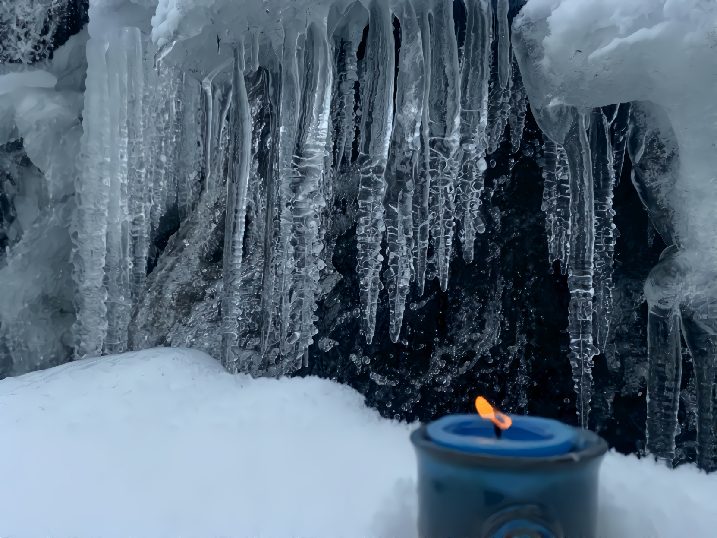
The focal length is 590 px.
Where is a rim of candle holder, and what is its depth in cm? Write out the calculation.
Pixel: (513, 461)
Opposite edges: (411, 441), (604, 453)
Apparent size = √((604 − 411)² + (453 − 441)²) = 193 px
Actual size ≈ 7.2 cm
Distance = focal length × actual size ÷ apparent size = 590 × 7.2 ÷ 193 = 22.0 cm
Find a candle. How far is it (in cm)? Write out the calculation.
Pixel: (510, 438)
Opposite edges: (426, 430), (576, 440)
Apparent size = √((576 − 426)² + (440 − 430)²) = 150 px
Actual size ≈ 6.1 cm
Distance = focal length × actual size ÷ apparent size = 590 × 6.1 ÷ 150 = 24.0 cm
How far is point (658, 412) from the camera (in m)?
0.374
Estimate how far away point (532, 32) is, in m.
0.360
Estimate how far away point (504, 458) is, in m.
0.213
